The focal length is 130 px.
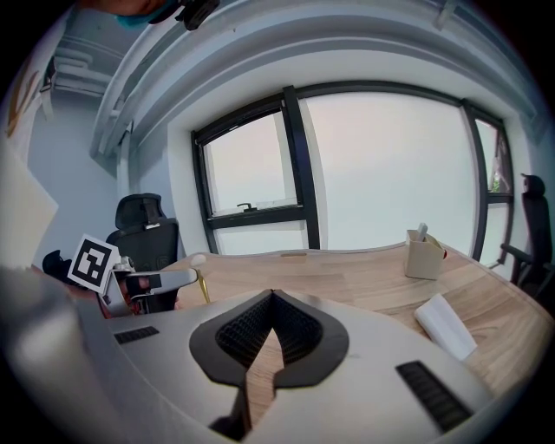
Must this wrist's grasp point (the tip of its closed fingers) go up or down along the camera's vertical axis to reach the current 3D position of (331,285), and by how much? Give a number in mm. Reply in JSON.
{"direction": "down", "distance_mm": 117}

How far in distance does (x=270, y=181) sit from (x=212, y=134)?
2.090 ft

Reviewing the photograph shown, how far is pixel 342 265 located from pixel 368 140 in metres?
0.82

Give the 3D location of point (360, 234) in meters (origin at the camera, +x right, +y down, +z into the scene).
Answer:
(0.568, 0.075, 0.815)

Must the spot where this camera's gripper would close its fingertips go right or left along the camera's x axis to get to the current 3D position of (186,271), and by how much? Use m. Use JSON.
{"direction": "left", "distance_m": 0.142}

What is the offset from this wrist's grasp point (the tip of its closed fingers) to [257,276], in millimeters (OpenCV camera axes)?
(-61, 129, 328)

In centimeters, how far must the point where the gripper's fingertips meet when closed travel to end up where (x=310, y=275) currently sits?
32.9

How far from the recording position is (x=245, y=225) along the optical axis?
1.02 meters

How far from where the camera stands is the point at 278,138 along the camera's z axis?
82.4 cm

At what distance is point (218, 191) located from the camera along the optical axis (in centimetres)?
104.4

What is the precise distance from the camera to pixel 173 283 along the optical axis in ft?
0.51

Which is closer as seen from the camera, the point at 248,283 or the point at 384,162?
the point at 248,283

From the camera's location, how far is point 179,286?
16.1 cm

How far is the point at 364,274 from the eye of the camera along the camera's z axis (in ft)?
1.10

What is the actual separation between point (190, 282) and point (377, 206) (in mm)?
1004

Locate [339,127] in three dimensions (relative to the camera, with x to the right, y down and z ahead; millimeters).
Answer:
(409, -641, 707)

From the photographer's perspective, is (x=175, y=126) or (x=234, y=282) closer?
(x=234, y=282)

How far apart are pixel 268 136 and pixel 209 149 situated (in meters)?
0.55

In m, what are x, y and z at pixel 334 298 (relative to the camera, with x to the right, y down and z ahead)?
(0.137, 0.181, 0.277)

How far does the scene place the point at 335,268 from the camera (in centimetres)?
40.4

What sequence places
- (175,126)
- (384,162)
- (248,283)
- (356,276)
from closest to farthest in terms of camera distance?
(356,276)
(248,283)
(384,162)
(175,126)

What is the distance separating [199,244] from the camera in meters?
0.97

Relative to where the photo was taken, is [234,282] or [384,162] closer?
[234,282]

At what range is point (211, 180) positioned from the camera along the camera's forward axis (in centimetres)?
103.8

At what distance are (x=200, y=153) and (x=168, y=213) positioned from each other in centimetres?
56.2

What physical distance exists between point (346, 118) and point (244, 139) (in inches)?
29.13

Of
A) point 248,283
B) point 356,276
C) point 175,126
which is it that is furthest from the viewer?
point 175,126
